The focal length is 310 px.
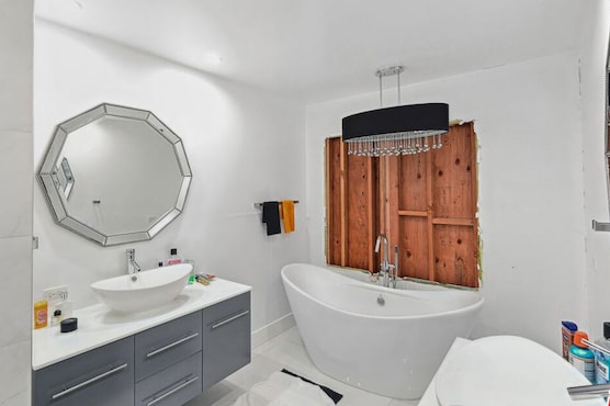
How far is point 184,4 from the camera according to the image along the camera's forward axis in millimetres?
1665

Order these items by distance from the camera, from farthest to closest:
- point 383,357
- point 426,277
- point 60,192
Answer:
point 426,277 → point 383,357 → point 60,192

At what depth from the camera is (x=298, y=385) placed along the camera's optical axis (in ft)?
7.95

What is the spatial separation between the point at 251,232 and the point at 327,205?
3.22 ft

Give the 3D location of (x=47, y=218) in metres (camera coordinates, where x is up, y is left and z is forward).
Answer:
(-0.09, 1.51, 1.85)

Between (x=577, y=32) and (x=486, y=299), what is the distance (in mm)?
2043

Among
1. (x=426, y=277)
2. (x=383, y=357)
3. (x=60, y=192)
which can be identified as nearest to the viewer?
(x=60, y=192)

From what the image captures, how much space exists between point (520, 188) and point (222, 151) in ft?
8.27

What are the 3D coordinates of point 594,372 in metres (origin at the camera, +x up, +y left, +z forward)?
(-0.51, -0.88, 0.96)

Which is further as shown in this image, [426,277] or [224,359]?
[426,277]

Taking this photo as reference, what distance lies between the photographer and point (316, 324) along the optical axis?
2578mm

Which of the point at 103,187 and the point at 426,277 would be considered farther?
the point at 426,277

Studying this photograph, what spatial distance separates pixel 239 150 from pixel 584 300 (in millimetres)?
2968

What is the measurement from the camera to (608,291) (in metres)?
1.36

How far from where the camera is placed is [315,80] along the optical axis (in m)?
2.89

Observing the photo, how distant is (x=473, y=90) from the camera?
267 centimetres

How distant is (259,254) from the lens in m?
3.20

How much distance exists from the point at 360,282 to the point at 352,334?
2.67ft

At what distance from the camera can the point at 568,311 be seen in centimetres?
232

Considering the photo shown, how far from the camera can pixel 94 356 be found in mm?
1553

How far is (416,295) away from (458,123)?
5.17ft

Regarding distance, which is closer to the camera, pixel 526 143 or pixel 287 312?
pixel 526 143

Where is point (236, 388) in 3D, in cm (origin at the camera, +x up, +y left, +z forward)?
(-141, 52, 243)
